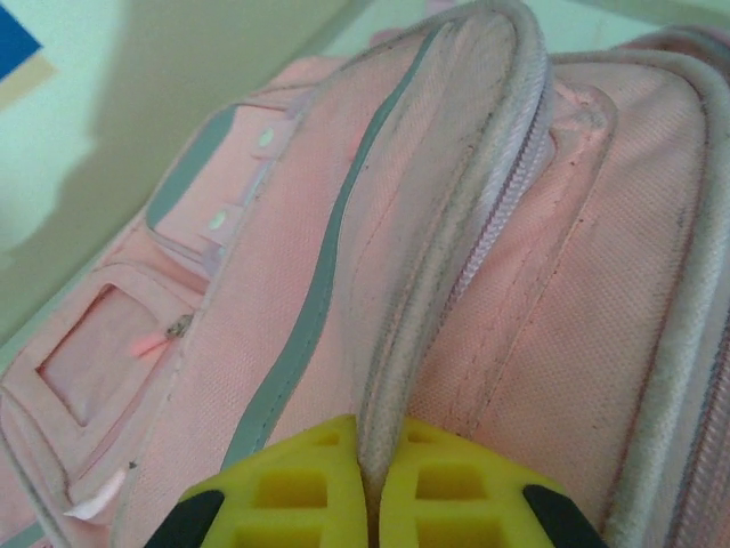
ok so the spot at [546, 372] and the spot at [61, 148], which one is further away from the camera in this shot The spot at [61, 148].
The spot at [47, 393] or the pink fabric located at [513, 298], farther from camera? The spot at [47, 393].
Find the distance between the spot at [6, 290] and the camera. Approximately 36.3 cm.
